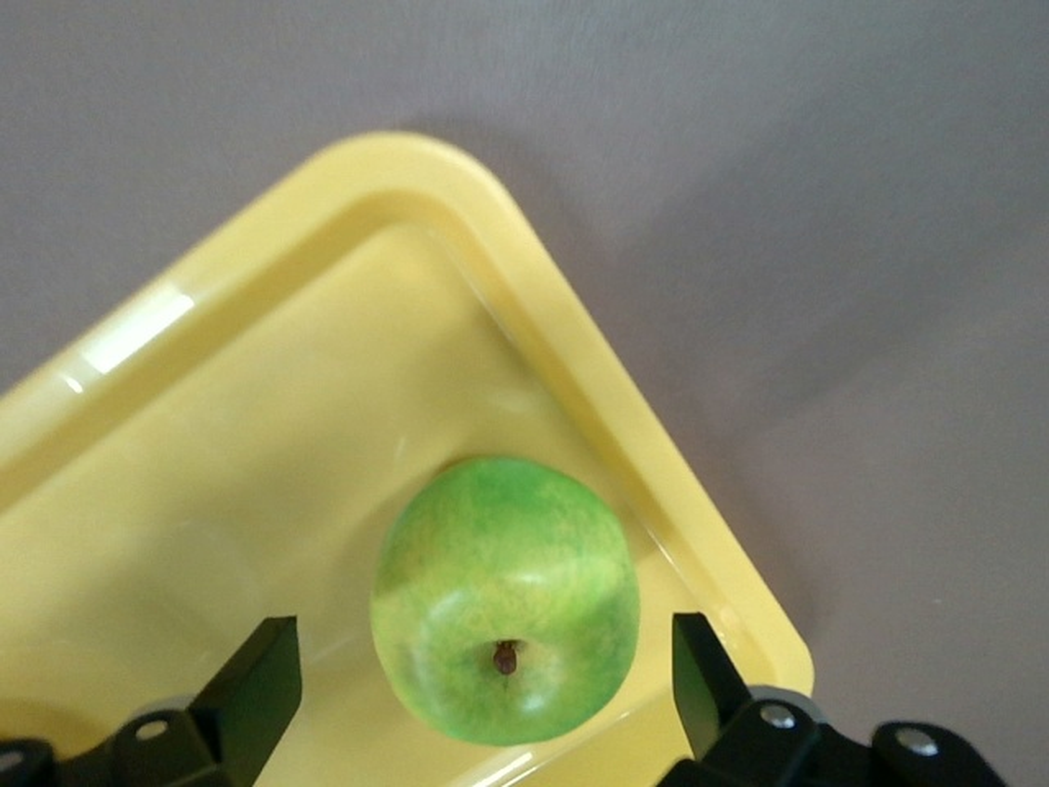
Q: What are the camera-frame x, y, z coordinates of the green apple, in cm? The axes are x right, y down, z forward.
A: (-0.6, 5.0, 16.1)
